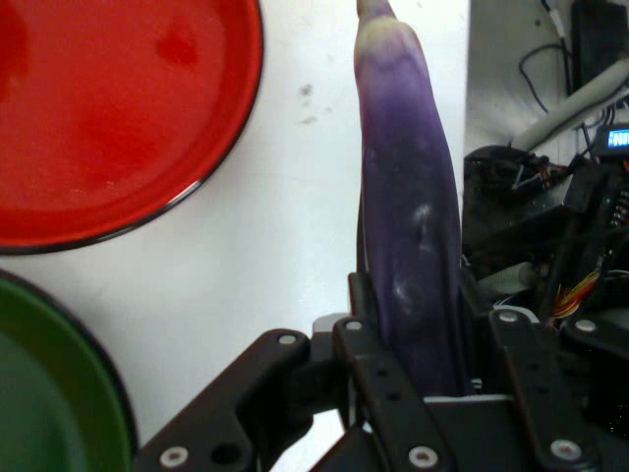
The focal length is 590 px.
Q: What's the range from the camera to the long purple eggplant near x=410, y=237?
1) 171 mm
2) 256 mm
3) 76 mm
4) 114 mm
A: 1) 171 mm
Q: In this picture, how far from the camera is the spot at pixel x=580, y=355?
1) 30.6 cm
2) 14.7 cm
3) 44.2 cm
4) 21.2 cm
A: 2) 14.7 cm
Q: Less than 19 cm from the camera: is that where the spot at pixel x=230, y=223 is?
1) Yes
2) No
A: 2) No
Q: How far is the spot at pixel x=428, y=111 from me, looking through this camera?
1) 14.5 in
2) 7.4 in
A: 2) 7.4 in
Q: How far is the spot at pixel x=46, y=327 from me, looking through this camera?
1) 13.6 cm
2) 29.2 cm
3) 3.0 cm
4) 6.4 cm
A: 2) 29.2 cm
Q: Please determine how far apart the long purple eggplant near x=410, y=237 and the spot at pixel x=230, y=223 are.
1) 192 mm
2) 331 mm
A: 1) 192 mm
